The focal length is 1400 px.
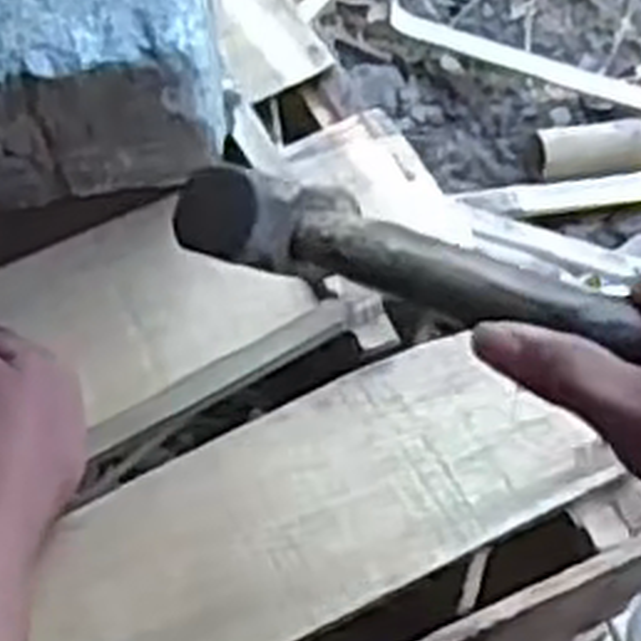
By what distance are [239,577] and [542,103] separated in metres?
0.634

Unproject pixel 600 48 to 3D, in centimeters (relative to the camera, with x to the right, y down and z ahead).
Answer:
(21.4, -21.0, 110.4)

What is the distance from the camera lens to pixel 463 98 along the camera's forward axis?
1.084m

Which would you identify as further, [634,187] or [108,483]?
[634,187]

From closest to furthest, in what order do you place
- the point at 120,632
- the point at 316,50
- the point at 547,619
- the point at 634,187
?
1. the point at 120,632
2. the point at 547,619
3. the point at 316,50
4. the point at 634,187

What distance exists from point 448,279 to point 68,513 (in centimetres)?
19.8

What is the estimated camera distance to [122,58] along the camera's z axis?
54.8 cm

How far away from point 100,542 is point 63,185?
0.523 ft

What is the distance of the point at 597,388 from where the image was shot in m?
0.418

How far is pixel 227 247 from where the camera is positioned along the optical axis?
0.457 meters

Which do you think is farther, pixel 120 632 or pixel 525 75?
pixel 525 75

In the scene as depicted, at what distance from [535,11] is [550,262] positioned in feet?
0.995

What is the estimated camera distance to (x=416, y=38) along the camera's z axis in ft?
3.576

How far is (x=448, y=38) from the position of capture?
1.098 meters

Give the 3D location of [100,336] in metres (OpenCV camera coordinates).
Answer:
(-0.094, 0.007, 0.592)

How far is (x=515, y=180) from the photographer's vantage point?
1034 millimetres

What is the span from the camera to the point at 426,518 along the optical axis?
559 mm

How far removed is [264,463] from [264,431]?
15mm

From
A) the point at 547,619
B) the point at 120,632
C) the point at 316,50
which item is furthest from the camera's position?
the point at 316,50

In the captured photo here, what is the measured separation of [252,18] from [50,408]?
240mm

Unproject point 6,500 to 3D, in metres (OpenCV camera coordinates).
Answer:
(-0.115, 0.066, 0.504)

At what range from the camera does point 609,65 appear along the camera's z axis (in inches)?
43.08
